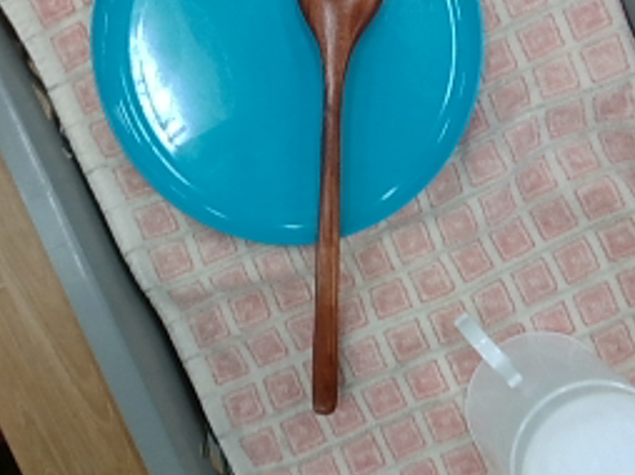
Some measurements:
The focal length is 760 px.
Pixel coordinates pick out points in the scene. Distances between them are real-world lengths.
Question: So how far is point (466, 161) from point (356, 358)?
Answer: ~10.8 centimeters

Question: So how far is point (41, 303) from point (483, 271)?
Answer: ~26.7 centimeters

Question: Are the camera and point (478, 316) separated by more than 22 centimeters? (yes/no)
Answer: yes

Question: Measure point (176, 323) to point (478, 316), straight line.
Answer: ~14.7 centimeters

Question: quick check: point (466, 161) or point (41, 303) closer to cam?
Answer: point (466, 161)

